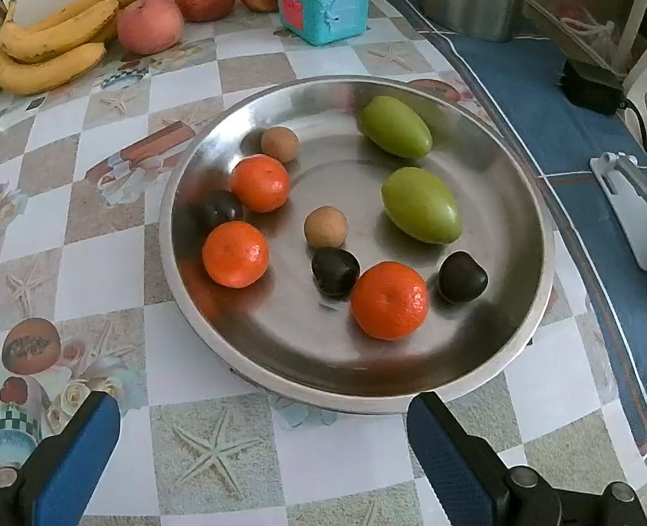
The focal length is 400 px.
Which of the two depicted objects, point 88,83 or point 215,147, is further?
point 88,83

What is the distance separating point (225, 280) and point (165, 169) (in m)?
0.122

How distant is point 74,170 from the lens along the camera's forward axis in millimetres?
274

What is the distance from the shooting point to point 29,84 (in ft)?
1.058

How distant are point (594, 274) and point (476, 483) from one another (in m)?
0.239

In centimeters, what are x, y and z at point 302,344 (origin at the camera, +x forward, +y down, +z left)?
(20.9, 4.4, 1.1)

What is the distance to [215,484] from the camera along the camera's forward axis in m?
0.172

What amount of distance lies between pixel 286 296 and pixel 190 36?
341 mm

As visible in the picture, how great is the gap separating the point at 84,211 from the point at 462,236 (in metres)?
0.270

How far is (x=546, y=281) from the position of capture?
7.73 inches

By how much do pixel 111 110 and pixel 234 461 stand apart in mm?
318

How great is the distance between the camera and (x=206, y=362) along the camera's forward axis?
205 millimetres

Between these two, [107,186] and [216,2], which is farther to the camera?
[216,2]

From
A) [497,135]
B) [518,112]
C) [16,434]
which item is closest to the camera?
[16,434]

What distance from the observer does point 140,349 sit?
0.206 metres

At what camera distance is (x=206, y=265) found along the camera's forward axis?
0.689ft

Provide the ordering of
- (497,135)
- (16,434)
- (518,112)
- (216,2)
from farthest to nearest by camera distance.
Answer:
(216,2) > (518,112) > (497,135) > (16,434)

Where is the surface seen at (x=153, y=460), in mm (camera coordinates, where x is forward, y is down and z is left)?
(176, 105, 88)

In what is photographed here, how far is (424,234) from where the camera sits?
22.5cm

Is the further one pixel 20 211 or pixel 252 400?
pixel 20 211

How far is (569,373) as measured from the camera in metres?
0.204

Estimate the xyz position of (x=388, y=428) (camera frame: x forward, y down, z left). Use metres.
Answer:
(0.190, 0.084, -0.036)

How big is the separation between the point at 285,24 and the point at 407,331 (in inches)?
13.62
